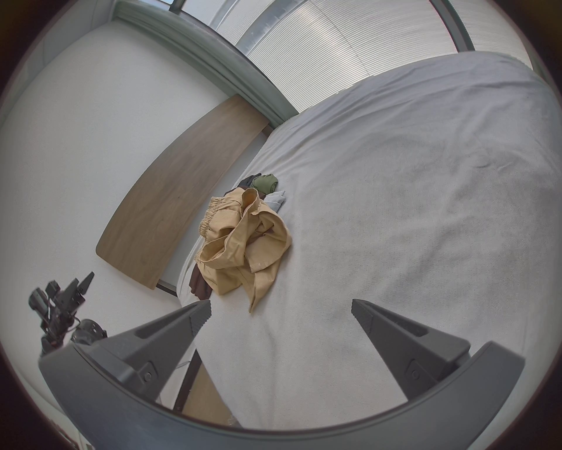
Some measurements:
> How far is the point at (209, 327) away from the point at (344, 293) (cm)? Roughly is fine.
Just about 33 centimeters.
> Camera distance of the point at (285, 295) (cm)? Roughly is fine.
That's 23 centimeters.
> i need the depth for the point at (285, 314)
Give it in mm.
Depth: 206 millimeters.
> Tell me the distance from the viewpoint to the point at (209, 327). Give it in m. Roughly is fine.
Looks like 0.31 meters.
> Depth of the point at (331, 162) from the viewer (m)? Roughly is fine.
Roughly 0.34 meters.
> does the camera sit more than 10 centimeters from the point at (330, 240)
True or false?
true
